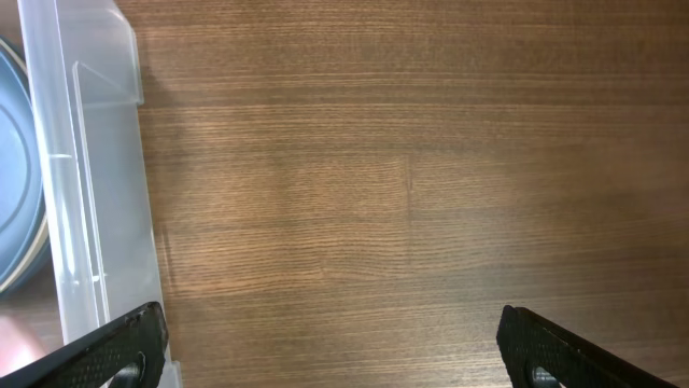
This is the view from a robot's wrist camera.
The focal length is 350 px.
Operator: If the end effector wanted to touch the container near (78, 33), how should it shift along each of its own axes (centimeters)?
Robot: In gripper coordinates, the offset from the fingertips to the container near (78, 33) is 12.6cm left, 7.1cm up and 10.9cm forward.
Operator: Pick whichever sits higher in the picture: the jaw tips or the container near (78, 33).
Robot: In the picture, the container near (78, 33) appears higher than the jaw tips.
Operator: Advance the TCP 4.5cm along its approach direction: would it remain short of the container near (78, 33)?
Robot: Yes.
